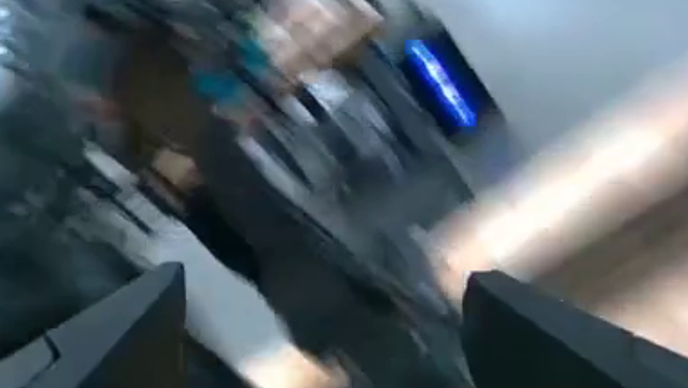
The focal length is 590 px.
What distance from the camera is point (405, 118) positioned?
89.21 inches

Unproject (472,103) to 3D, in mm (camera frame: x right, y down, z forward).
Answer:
(481, -347, 2326)

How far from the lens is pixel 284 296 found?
0.453m

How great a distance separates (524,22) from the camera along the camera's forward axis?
111.48 inches

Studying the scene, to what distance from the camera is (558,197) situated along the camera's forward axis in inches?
24.13

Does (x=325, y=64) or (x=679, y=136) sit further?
(x=325, y=64)

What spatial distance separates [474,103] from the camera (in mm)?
2328

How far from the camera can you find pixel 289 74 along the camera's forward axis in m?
1.727

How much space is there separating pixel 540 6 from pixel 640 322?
2.658 meters

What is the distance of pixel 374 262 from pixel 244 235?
106mm

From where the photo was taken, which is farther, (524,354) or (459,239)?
(459,239)

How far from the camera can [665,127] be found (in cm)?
59.3

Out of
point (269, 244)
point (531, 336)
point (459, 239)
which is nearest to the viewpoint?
point (531, 336)

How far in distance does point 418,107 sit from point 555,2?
100.0cm

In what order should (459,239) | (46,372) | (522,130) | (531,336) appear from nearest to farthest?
(46,372) < (531,336) < (459,239) < (522,130)

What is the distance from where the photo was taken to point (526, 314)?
0.086 meters

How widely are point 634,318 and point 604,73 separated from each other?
6.295 feet

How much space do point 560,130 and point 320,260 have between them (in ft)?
6.017

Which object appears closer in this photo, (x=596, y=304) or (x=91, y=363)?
(x=91, y=363)

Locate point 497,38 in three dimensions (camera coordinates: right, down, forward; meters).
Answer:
(0.714, -0.737, 2.882)

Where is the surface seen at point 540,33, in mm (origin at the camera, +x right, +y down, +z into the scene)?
(843, -700, 2666)

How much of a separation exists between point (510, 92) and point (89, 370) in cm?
254.5

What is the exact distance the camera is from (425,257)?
66.0cm
